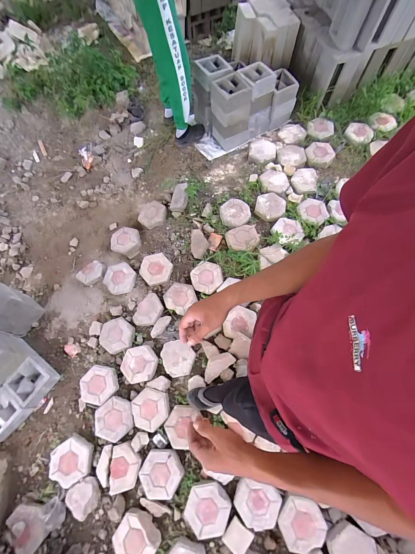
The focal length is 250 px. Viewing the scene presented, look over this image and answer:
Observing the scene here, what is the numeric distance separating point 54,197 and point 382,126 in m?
2.737

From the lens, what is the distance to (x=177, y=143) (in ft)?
6.231

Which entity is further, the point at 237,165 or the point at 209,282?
the point at 237,165

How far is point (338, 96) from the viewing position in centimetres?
207.2

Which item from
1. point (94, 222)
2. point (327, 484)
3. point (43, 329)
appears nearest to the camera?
point (327, 484)

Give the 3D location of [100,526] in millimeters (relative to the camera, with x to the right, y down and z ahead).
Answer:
(-518, 1209, 1195)

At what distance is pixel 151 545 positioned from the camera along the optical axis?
1.136 metres

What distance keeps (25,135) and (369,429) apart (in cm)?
270.7

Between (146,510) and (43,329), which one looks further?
(43,329)

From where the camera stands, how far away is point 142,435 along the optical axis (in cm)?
131.1

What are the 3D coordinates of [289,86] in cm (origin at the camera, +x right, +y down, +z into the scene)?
(63.7, -147.2, 190.8)

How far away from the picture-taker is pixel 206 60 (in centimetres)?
168.3

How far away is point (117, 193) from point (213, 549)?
2195 mm

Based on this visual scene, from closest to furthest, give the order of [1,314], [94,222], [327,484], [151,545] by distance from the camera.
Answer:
[327,484], [151,545], [1,314], [94,222]

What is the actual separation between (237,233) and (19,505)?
1.878m

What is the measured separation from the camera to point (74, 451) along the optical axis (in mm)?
1298

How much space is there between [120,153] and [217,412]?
200.4 cm

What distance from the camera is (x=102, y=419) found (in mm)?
1342

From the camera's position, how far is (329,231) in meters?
1.676

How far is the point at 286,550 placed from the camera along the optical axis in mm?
1131

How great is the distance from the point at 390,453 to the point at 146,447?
1.426 m

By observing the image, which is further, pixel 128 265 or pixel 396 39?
pixel 396 39

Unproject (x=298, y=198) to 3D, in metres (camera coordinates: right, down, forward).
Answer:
(0.657, -0.562, 1.774)
